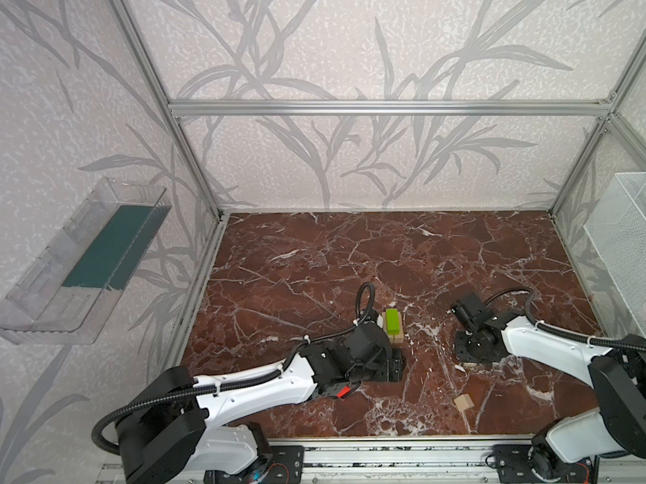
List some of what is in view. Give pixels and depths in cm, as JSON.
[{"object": "small wood cube", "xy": [463, 403], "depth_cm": 82.9}]
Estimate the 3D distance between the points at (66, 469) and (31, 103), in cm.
66.8
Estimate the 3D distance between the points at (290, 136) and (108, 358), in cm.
71.8
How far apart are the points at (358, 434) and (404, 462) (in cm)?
11.3
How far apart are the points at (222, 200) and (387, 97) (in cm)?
67.3
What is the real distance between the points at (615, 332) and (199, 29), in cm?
132.8
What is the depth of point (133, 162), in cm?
86.6
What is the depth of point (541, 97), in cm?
97.8
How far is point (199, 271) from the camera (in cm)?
113.5
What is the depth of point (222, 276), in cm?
107.7
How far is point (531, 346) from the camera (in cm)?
59.3
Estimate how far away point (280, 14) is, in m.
0.81
